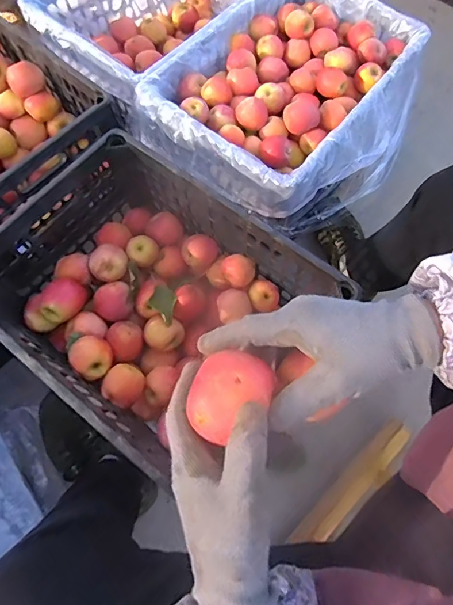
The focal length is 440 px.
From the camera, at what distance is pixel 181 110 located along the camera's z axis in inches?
28.55

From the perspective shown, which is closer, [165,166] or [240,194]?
[165,166]

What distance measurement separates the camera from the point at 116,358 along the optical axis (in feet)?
2.553

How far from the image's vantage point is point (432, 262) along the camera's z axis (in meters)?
0.336

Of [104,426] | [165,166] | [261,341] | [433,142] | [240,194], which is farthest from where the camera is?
[433,142]

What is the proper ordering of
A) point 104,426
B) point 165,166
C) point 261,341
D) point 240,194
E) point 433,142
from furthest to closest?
point 433,142, point 240,194, point 165,166, point 104,426, point 261,341

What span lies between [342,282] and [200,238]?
0.977 ft

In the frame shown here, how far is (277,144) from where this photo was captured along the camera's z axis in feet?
2.310

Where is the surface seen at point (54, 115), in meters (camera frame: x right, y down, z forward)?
(-0.355, -0.398, 0.897)

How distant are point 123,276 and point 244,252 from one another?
216mm

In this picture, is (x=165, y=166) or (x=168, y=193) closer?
(x=165, y=166)

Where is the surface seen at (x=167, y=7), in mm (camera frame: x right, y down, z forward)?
(-162, -800, 1076)

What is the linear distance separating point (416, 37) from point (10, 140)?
0.847 metres

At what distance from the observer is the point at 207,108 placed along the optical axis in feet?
2.439

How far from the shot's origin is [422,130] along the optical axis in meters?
1.069

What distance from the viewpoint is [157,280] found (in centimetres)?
83.5

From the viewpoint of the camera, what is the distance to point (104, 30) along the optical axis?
100.5 centimetres

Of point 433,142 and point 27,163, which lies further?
point 433,142

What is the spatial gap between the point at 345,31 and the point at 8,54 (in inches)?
28.28

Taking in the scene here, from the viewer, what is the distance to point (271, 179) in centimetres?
67.4

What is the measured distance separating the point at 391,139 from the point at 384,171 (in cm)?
6.5

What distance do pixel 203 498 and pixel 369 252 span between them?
0.504 meters

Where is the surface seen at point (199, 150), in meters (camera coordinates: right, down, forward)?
(-0.046, -0.277, 0.756)
